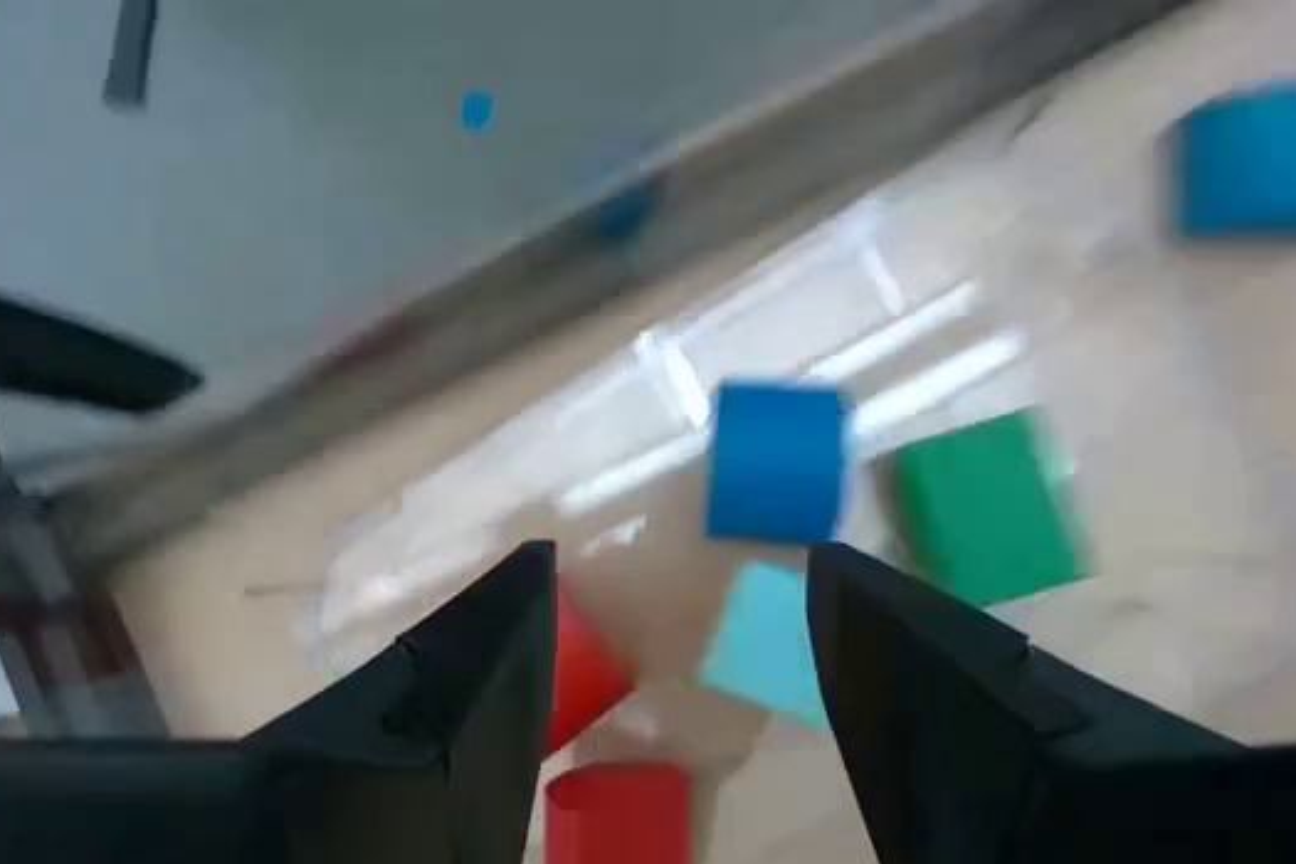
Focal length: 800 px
Input: If I drag the red half-round block at 618,803 straight away from the green block at 981,497, which way does it move in the image, left or right?
Output: left
Input: If someone looked at this image through the back of the sheet, on which side of the green block at 981,497 would they see the red half-round block at 618,803, left or right?
Output: right
Input: If you slide a sheet of paper up over the printed photo from its bottom edge, which of the blue block at 778,445 or the red half-round block at 618,803 gets hidden first?
Output: the red half-round block
